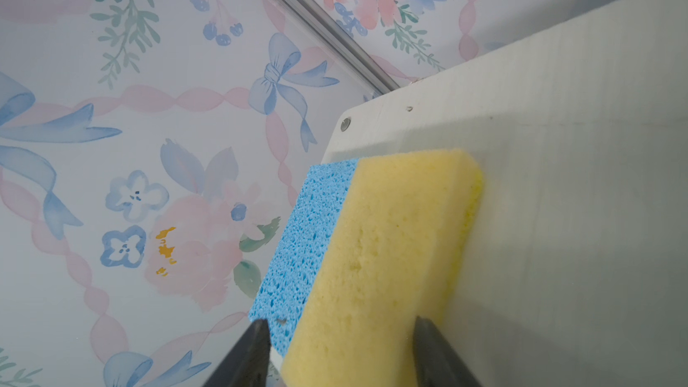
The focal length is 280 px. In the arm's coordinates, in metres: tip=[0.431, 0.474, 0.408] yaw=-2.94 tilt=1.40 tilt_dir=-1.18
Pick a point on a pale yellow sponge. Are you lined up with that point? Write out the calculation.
Pale yellow sponge: pixel (388, 273)
Going straight down, the gripper lands at: (374, 348)
Offset right in the image ≈ 0.012 m
Offset up in the image ≈ 0.023 m
Image right, in the arm's axes = (cos(yaw), sin(yaw)) = (cos(-2.94), sin(-2.94)) = (-0.980, -0.200)
Image up, in the arm's axes = (-sin(yaw), cos(yaw)) = (0.200, -0.980)
Move = offset right × image right + offset up × image up = 0.012 × (-0.980, -0.200) + 0.023 × (0.200, -0.980) = (-0.007, -0.025) m
Target = tip + move = (0.431, 0.474) + (-0.007, -0.025) = (0.424, 0.449) m
Distance to move = √((-0.007)² + (-0.025)²) = 0.026 m
Lined up (within 0.02 m)? 0.026 ≥ 0.02, so no
